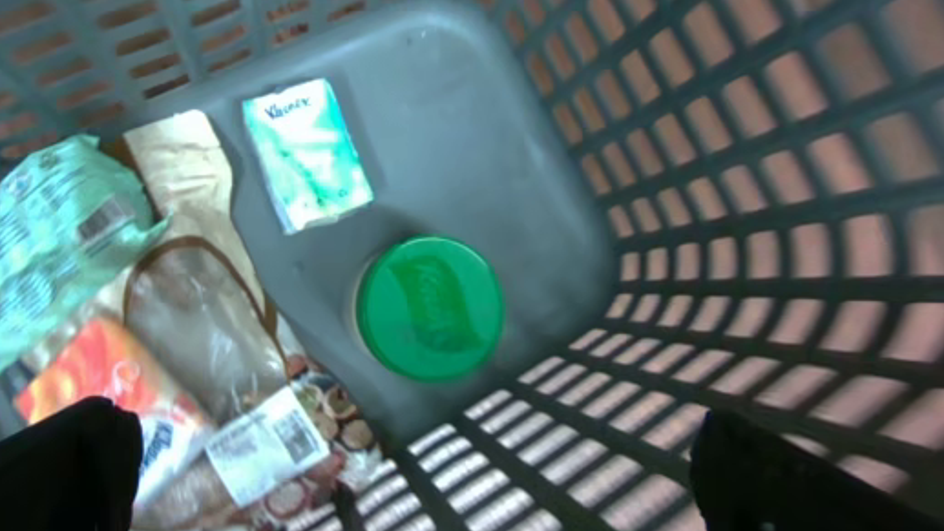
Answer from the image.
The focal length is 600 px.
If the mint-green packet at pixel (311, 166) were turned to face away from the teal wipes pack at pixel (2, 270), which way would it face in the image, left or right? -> right
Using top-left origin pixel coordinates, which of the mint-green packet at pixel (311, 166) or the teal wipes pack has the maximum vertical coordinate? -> the teal wipes pack
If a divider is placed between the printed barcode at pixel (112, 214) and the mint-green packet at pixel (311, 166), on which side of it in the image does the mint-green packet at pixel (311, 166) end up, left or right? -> right
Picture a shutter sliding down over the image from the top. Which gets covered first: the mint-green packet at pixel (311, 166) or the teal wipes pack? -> the mint-green packet
